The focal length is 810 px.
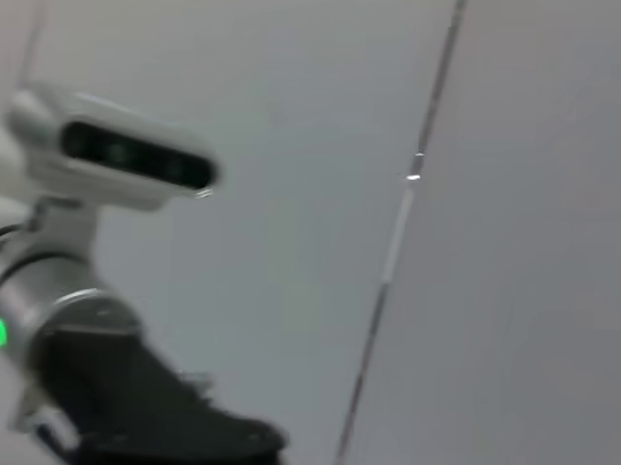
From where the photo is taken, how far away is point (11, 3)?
0.728 m

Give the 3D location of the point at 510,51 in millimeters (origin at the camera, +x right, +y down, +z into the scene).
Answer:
(201, -182, 840)

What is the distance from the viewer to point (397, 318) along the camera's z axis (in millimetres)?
880

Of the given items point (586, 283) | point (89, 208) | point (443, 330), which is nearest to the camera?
point (89, 208)

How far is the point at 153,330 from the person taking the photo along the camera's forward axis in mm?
806

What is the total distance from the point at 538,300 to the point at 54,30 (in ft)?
1.631

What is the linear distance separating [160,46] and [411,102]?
0.939ft

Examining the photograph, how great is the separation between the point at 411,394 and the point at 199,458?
0.568 metres

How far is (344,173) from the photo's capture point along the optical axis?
883mm

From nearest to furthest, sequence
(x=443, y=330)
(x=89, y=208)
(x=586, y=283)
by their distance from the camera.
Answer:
1. (x=89, y=208)
2. (x=586, y=283)
3. (x=443, y=330)

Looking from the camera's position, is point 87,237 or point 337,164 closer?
point 87,237

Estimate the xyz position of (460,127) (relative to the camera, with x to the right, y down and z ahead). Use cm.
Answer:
(15.9, -11.1, 87.6)

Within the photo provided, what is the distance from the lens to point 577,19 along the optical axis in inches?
30.34

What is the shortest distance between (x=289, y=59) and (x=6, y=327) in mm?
565

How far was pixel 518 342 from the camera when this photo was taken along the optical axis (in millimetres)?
723

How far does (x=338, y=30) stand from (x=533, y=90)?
0.211 m

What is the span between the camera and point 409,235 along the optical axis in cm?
90.1

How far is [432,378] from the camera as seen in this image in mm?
805

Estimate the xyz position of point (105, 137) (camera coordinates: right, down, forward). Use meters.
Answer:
(-0.084, -0.039, 0.330)

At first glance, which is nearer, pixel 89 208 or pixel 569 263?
pixel 89 208

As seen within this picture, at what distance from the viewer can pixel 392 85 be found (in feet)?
2.952

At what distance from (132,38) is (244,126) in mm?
139

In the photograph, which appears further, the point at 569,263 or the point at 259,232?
the point at 259,232
